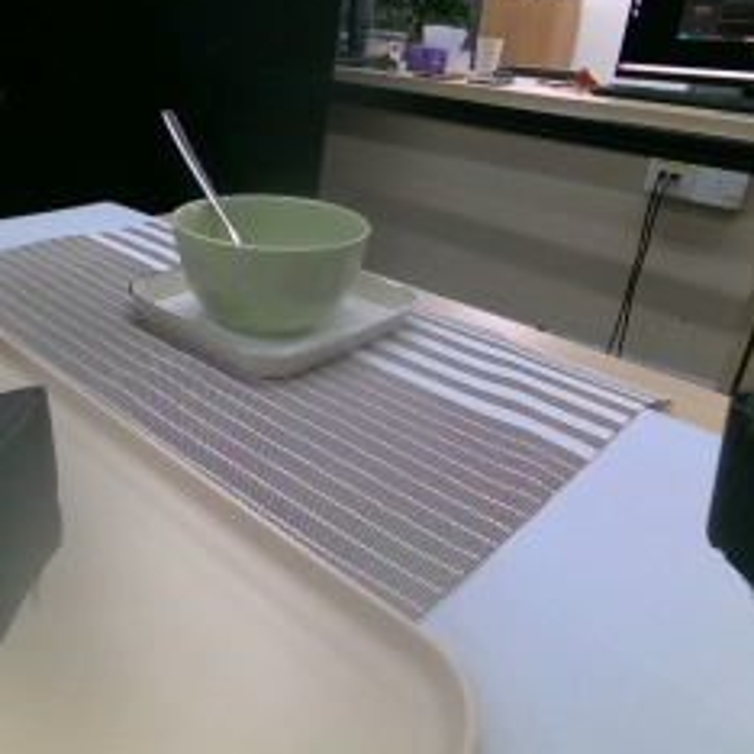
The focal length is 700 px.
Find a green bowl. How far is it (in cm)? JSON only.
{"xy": [272, 281], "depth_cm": 38.9}
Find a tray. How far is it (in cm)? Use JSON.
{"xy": [194, 642], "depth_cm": 22.0}
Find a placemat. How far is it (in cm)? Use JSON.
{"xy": [401, 452], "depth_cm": 33.0}
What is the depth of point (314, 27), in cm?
134.1
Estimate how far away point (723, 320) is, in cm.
137.1
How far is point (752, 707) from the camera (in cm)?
21.4
